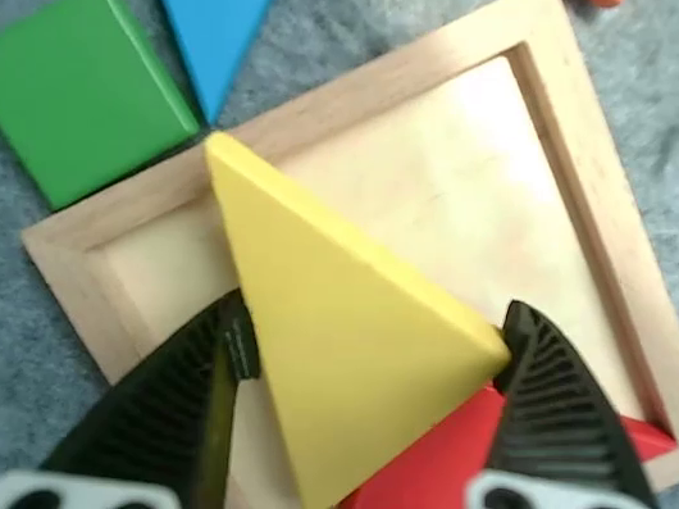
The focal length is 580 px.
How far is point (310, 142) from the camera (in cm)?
11.9
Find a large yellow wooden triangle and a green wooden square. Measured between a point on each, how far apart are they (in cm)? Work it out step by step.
Large yellow wooden triangle: pixel (370, 351), depth ≈ 10.9 cm
Green wooden square: pixel (74, 85), depth ≈ 11.4 cm
Gap in the image plane ≈ 7.7 cm
Depth gap = 11.4 - 10.9 = 0.5 cm
Straight-line distance = √(gap in the image plane² + depth gap²) = √(7.7² + 0.5²) = 7.7 cm
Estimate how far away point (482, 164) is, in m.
0.127
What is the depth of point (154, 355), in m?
0.101
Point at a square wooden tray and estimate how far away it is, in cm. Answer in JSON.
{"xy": [464, 146], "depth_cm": 12.6}
